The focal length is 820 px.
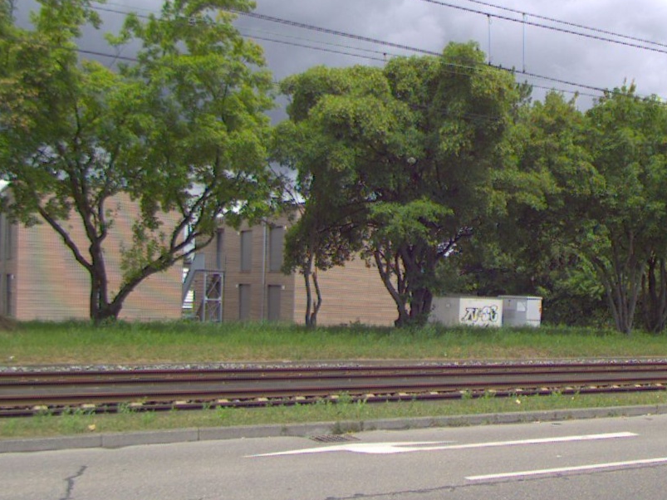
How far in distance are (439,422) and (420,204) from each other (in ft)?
37.3

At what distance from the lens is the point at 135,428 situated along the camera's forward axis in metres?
8.82

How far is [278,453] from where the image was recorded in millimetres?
7921

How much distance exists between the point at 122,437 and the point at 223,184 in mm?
15012

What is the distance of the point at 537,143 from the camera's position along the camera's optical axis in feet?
80.2

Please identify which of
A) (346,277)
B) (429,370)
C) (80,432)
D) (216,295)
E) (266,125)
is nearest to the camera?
(80,432)

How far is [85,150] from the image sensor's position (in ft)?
69.6

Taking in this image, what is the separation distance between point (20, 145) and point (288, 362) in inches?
295

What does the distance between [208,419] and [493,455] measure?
347cm

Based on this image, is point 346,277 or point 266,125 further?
point 346,277

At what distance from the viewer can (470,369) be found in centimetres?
1796

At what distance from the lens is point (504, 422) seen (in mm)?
10090

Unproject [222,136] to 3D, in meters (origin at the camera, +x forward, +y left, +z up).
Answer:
(20.00, 2.57, 2.54)

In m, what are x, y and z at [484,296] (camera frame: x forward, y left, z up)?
(45.21, -8.50, -2.50)

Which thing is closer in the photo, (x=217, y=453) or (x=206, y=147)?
(x=217, y=453)

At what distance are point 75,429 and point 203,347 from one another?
9810mm

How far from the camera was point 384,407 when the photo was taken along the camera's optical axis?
1053 centimetres

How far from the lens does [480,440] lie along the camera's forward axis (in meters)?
8.73

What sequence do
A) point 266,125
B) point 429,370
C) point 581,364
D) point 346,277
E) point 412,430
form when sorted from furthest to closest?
point 346,277, point 266,125, point 581,364, point 429,370, point 412,430

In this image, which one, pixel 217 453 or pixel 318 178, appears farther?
pixel 318 178

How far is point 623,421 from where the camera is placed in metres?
10.2

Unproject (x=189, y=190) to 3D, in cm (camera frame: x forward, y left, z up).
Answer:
(2324, 388, 153)

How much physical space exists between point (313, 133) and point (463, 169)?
17.2 feet
